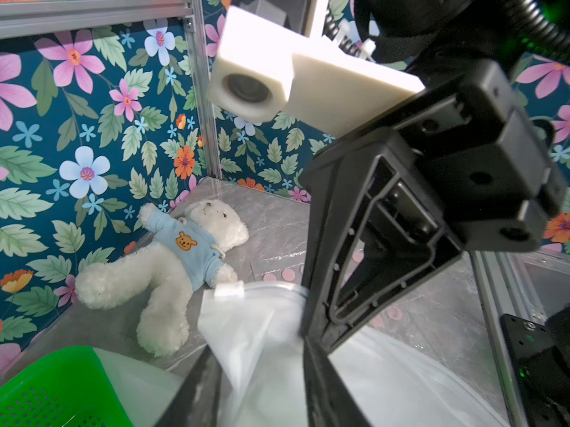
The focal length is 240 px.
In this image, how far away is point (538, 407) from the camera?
364mm

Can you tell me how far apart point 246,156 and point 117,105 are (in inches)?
14.10

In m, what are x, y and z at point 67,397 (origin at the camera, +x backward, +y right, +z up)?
(-0.282, -0.279, -0.221)

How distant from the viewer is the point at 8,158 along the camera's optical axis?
11.86 inches

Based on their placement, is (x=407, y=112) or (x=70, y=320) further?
(x=70, y=320)

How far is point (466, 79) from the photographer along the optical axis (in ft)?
0.27

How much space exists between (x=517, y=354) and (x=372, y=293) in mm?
496

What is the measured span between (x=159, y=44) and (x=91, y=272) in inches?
17.46

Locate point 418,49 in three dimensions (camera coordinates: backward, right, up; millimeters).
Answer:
(-137, 72, 84)

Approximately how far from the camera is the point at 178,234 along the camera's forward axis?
43.0 cm

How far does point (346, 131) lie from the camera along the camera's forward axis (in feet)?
0.42

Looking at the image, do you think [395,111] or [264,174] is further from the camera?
[264,174]

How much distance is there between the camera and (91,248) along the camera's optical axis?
17.40 inches

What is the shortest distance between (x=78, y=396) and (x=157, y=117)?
0.49 metres

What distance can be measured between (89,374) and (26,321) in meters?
0.21

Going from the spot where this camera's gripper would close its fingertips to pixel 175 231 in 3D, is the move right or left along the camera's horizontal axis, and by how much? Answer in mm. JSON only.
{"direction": "left", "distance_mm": 199}

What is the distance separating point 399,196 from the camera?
0.343 feet

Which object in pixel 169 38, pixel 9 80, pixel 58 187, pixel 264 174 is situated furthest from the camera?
pixel 264 174

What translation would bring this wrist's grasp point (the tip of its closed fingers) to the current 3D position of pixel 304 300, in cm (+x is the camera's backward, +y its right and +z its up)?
(-0.6, 1.5, 1.7)

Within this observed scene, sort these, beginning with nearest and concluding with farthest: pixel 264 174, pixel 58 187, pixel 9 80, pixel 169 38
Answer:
pixel 9 80 < pixel 58 187 < pixel 169 38 < pixel 264 174

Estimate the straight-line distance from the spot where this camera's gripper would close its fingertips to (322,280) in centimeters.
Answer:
3.4

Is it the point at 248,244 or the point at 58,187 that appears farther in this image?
the point at 248,244

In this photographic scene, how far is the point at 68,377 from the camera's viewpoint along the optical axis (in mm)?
275

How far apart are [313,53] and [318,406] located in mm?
111

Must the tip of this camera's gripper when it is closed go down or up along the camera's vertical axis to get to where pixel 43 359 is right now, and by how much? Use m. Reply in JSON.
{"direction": "down", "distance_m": 0.116}

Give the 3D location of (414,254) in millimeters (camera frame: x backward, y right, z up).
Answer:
(-115, 59, -18)

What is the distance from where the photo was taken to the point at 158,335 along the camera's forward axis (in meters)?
0.32
